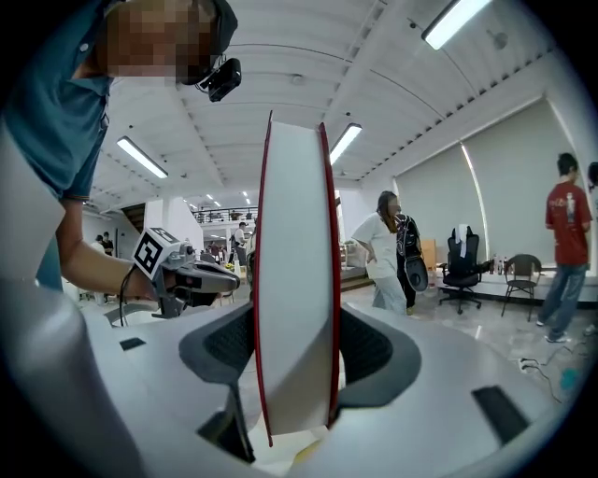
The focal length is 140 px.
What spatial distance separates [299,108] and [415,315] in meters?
3.090

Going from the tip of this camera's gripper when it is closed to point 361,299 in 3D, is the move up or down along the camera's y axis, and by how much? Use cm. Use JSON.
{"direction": "down", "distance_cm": 105.1}

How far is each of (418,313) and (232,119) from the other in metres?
3.604

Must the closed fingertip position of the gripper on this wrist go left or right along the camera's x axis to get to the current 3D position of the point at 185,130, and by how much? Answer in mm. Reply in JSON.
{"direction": "left", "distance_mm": 1457}

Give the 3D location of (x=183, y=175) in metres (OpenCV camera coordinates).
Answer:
(-2.055, -1.107, 1.957)

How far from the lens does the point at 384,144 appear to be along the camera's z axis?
211.6 cm

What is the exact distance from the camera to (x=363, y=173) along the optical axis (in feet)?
10.885

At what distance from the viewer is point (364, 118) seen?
155.0 cm

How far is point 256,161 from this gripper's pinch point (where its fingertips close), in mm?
2996

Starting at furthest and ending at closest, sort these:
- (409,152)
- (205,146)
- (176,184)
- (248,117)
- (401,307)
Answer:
1. (176,184)
2. (409,152)
3. (205,146)
4. (248,117)
5. (401,307)

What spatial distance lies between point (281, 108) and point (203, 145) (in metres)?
1.337

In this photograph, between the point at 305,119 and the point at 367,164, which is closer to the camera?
the point at 305,119

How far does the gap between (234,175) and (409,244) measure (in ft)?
11.454

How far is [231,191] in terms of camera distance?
10.241 feet

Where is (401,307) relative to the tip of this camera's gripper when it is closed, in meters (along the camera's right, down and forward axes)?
(1.011, 0.634, 1.049)

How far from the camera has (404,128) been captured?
1.640m

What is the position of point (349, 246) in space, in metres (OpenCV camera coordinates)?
(1.436, 0.212, 3.979)

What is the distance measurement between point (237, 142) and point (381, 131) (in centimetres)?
232.9

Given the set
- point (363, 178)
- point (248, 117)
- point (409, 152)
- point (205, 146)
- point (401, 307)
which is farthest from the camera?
point (363, 178)

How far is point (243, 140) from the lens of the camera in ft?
6.180

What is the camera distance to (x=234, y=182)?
9.985 ft

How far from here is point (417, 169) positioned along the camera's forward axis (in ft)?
7.247

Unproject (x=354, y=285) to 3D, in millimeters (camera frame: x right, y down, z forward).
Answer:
(1197, 1030, 2940)

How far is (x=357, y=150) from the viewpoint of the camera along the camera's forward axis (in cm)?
237.2

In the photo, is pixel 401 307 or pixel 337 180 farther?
pixel 337 180

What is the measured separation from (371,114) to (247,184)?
282.2 cm
